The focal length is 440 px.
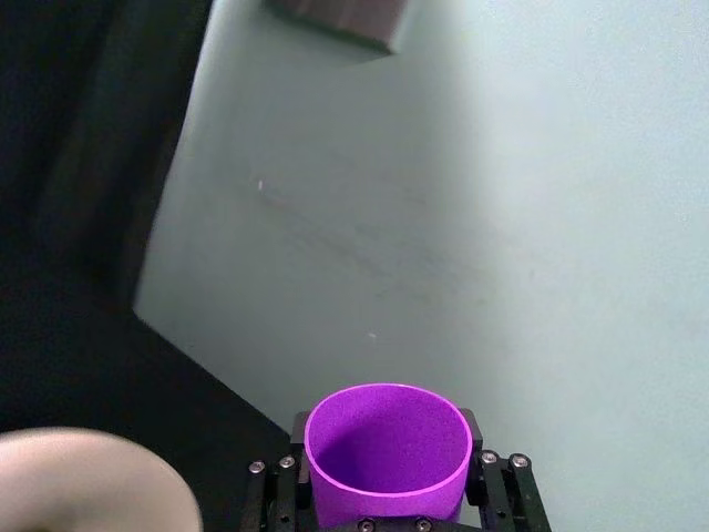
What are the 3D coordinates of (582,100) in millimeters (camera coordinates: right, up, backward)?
(329, 240, -623)

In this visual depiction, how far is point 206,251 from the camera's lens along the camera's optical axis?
90.1 centimetres

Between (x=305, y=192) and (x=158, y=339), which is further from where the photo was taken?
(x=305, y=192)

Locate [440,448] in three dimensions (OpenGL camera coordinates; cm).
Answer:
(3.1, -6.5, -15.4)

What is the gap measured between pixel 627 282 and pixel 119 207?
88.4 centimetres

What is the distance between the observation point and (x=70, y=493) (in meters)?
0.26

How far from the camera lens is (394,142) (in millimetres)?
735

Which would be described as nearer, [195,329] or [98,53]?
[98,53]

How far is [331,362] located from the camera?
0.79 meters

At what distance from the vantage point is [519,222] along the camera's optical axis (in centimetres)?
66.1

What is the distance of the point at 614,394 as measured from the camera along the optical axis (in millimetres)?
618

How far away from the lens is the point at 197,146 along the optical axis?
2.975 ft

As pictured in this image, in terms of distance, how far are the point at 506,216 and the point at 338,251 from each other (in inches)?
11.37

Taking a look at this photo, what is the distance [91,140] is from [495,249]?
0.75 metres

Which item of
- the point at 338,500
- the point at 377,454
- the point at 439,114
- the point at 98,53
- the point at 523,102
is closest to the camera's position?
the point at 338,500

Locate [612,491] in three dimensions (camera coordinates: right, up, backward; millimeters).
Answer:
(373, -325, -625)

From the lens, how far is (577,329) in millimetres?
632

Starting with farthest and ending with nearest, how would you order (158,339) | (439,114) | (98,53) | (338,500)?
(98,53) → (439,114) → (158,339) → (338,500)

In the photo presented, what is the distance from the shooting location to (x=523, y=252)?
2.160ft

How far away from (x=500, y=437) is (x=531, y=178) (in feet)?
1.32

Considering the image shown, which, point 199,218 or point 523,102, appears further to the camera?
point 199,218

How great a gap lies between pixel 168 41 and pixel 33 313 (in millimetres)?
561

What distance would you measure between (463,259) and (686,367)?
33.0 centimetres
